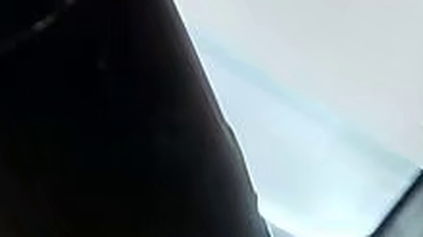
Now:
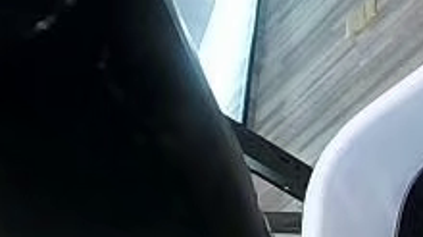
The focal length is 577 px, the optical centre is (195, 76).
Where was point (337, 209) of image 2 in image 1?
out of view
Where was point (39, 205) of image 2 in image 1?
on the gripper
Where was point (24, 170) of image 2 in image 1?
on the gripper
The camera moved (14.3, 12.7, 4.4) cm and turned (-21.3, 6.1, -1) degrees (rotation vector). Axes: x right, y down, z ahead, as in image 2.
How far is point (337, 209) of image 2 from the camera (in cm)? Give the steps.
In image 1: out of view, so can't triangulate
Depth: about 33.8 cm
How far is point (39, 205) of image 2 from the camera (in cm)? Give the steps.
In image 1: it moves with the camera, so can't triangulate
Depth: about 5.5 cm
